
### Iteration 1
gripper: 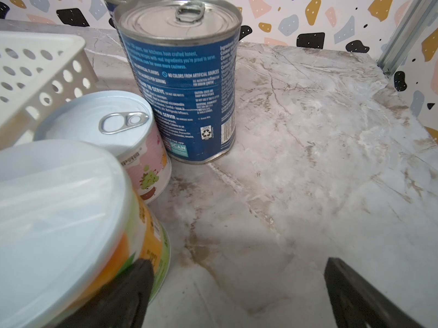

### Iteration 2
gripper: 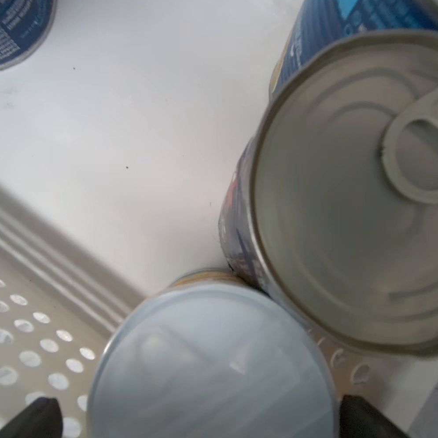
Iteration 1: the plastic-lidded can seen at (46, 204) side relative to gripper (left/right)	left
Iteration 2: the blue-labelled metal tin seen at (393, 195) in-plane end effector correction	right by 5cm and up by 6cm
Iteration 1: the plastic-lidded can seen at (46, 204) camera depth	7cm
